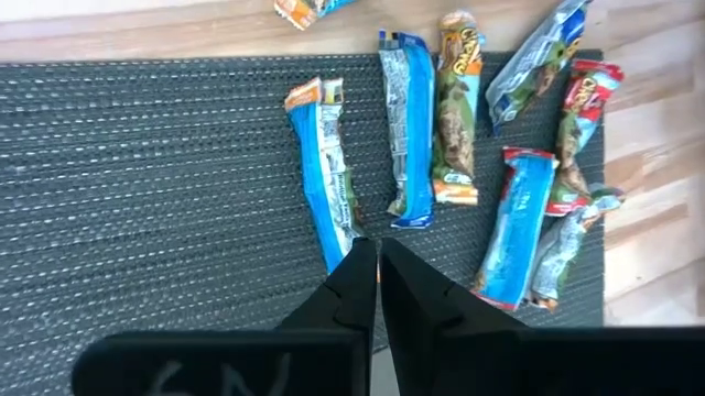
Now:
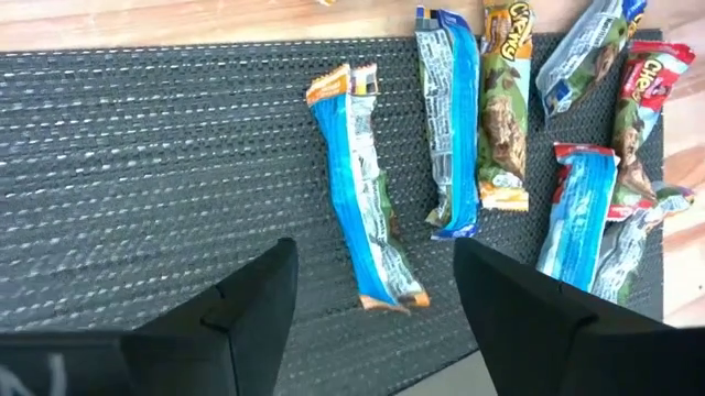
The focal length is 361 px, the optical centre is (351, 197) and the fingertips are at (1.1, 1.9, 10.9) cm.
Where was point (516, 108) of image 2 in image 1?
[464, 117]
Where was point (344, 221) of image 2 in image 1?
[314, 209]
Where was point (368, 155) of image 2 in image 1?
[335, 154]
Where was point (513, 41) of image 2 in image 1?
[464, 60]
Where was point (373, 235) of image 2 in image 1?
[338, 221]
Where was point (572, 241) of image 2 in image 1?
[514, 233]
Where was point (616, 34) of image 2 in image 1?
[555, 55]
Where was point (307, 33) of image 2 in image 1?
[287, 50]
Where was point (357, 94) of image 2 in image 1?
[326, 102]
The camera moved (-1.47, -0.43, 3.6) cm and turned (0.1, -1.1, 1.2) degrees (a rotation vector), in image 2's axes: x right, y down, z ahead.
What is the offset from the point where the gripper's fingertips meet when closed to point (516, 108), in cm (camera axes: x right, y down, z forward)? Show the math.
Same point in image 1: (464, 117)
Lens distortion: small
Without the rotation = (464, 117) rotated by (-0.1, 1.1, -1.2) degrees = (470, 115)
Disparity in x = 470 - 516 = -46 px
Pixels from centre = 470 - 351 = 119 px
Depth = (focal length · move right - pixels from centre · move ahead) / disparity = (361 · (-1.47) - 119 · 3.6) / (-46) = (-530.67 - 428.4) / (-46) = -959.07 / (-46) = 20.8 cm
Right of the camera = (x - centre x) · depth / focal length = (516 - 351) · 20.8 / 361 = 9.5 cm
Down from the camera = (y - centre y) · depth / focal length = (108 - 197) · 20.8 / 361 = -5.1 cm
Offset = (right, down, depth) - fingertips = (9.5, -5.1, 20.8) - (1.1, 1.9, 10.9) = (8.4, -7.0, 9.9) cm
Between the fingers? no
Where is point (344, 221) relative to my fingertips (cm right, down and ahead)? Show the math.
Same point in image 1: (314, 209)
Lens distortion: small
Without the rotation = (314, 209) rotated by (-0.1, 1.1, -1.2) degrees = (321, 210)
Disparity in x = 321 - 344 = -23 px
Pixels from centre = 321 - 351 = -30 px
Depth = (focal length · move right - pixels from centre · move ahead) / disparity = (361 · (-1.47) - (-30) · 3.6) / (-23) = (-530.67 - (-108)) / (-23) = -422.67 / (-23) = 18.4 cm
Right of the camera = (x - centre x) · depth / focal length = (344 - 351) · 18.4 / 361 = -0.4 cm
Down from the camera = (y - centre y) · depth / focal length = (221 - 197) · 18.4 / 361 = 1.2 cm
Offset = (right, down, depth) - fingertips = (-0.4, 1.2, 18.4) - (1.1, 1.9, 10.9) = (-1.5, -0.7, 7.5) cm
Between the fingers? no
